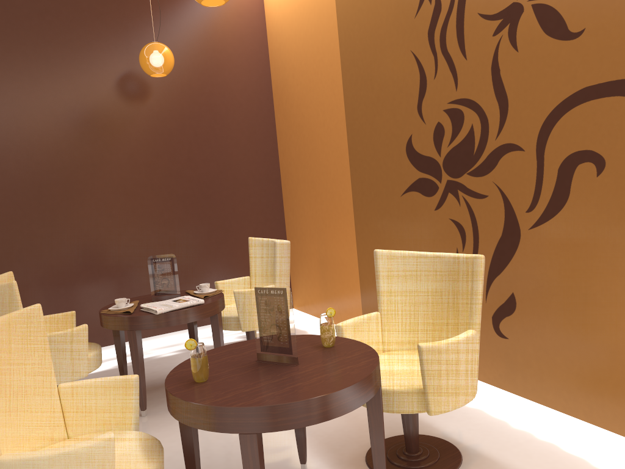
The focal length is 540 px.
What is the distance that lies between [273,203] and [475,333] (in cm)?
369

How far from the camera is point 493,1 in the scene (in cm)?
293

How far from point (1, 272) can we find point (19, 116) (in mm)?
1341

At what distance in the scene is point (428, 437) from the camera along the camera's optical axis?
289cm

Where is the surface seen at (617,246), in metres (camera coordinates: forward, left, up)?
(2.45, -1.38, -0.05)

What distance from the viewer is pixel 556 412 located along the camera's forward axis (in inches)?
118

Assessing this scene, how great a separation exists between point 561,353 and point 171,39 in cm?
447

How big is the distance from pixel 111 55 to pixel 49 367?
12.2ft

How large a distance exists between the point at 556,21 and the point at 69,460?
2.72m

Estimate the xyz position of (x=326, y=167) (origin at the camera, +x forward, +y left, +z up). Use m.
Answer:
(4.90, -0.13, 0.60)

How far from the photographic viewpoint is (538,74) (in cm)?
272

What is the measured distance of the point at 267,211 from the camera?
5838 millimetres

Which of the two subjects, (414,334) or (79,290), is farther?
(79,290)

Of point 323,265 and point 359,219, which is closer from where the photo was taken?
point 359,219

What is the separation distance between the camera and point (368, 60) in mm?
4079

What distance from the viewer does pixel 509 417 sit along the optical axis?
3.06m

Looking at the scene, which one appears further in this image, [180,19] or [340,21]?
[180,19]

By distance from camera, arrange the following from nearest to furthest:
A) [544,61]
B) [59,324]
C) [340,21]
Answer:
[544,61] < [59,324] < [340,21]

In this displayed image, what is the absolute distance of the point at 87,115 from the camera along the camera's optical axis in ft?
16.3

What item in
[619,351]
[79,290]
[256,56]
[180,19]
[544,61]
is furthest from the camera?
[256,56]

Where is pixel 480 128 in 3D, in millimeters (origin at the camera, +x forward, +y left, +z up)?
(3122, -970, 611)

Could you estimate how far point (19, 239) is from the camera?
4.68 meters

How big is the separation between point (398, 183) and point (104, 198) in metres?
2.81
